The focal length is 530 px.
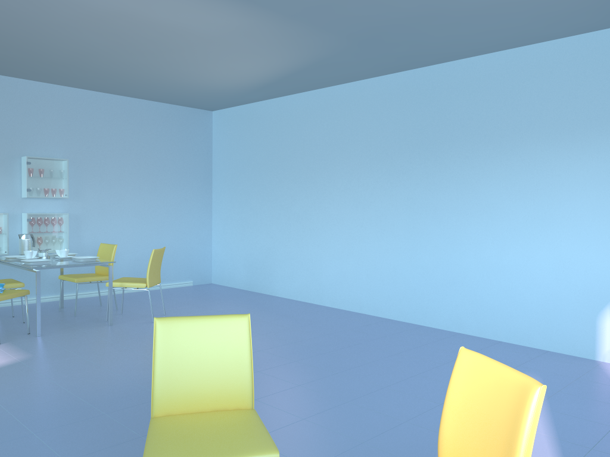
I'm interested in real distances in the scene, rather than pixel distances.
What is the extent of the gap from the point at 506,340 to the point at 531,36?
2.49 metres

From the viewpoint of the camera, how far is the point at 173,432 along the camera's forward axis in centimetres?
167

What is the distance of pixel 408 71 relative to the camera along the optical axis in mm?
5306

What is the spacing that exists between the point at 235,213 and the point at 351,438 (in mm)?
5030

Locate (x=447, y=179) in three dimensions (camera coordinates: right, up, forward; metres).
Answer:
(1.31, 0.45, 4.86)

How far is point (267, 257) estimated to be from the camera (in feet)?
22.2

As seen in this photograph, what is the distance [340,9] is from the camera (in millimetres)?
3724

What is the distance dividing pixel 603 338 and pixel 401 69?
9.98 ft

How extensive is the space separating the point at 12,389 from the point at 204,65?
11.0 ft

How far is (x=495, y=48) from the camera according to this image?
457 centimetres

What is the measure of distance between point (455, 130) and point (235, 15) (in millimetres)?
2239

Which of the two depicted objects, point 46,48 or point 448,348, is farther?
point 46,48

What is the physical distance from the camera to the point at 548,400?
305 centimetres

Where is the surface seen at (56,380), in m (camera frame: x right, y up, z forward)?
(-1.56, -0.96, 3.32)

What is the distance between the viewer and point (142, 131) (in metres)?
6.87

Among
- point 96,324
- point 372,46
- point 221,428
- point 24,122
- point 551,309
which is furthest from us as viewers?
point 24,122

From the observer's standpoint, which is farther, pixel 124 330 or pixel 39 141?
pixel 39 141

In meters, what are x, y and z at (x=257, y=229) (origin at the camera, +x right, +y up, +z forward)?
(-0.63, -0.02, 6.90)

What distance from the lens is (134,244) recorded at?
6.84 metres

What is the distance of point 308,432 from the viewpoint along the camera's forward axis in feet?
8.44

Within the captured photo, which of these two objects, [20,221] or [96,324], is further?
[20,221]

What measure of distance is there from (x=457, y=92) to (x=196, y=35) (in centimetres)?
239

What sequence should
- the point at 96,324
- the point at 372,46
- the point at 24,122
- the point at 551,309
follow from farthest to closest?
the point at 24,122
the point at 96,324
the point at 372,46
the point at 551,309
